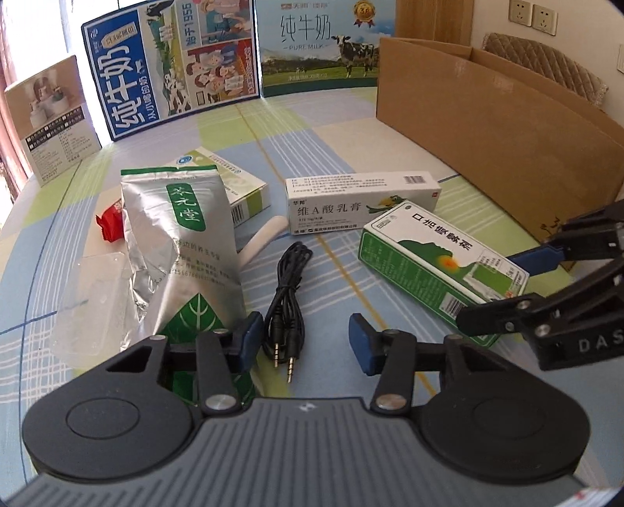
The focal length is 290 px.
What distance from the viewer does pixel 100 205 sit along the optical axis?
27.3 centimetres

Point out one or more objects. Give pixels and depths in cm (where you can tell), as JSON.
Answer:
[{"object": "open cardboard box", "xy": [491, 129], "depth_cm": 22.4}, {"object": "white cream box", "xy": [359, 203], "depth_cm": 21.5}, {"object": "red packet", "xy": [111, 226], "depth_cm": 21.9}, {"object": "clear plastic tray", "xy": [90, 300]}, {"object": "black audio cable", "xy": [284, 296]}]

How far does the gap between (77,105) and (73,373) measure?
1.325 ft

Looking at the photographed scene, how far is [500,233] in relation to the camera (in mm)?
229

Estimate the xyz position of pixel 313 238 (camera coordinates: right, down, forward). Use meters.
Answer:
(0.005, -0.008, 0.230)

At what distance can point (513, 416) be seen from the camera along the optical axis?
0.148 feet

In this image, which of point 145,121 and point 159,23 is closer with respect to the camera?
point 159,23

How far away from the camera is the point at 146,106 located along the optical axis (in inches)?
15.22

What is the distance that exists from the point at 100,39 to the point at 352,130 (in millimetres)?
414

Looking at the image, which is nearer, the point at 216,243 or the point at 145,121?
the point at 216,243

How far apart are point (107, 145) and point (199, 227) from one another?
0.40 meters

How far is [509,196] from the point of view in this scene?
23.6 centimetres

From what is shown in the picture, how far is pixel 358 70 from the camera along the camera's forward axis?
1.594ft

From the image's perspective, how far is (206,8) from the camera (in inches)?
12.49

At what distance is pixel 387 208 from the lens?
222 mm

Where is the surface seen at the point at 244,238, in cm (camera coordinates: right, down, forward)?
(-5.0, -0.7, 23.1)

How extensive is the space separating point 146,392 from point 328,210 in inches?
7.09

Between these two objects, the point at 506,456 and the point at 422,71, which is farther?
the point at 422,71
